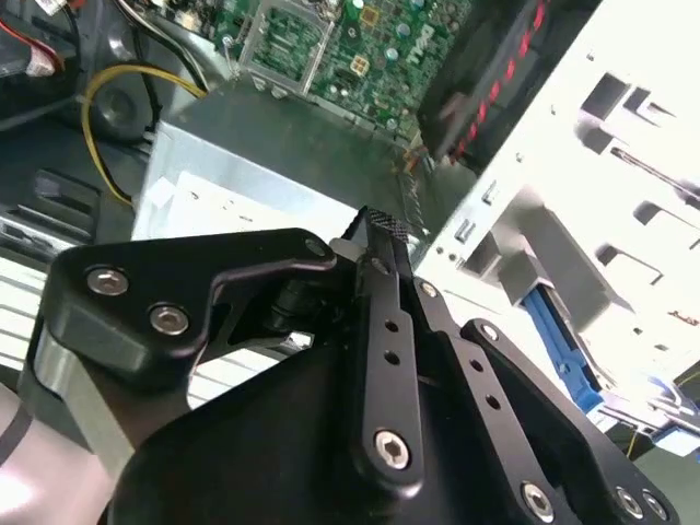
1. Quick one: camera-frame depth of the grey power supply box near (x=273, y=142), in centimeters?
about 23.4 centimeters
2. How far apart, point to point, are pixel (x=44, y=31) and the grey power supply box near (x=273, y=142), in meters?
about 0.211 meters
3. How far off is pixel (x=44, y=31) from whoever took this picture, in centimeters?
about 30.2 centimeters
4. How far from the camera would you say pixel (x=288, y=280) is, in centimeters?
about 10.4 centimeters
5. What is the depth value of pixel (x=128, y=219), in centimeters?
about 25.6 centimeters
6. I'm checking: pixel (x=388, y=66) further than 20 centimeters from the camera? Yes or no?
yes
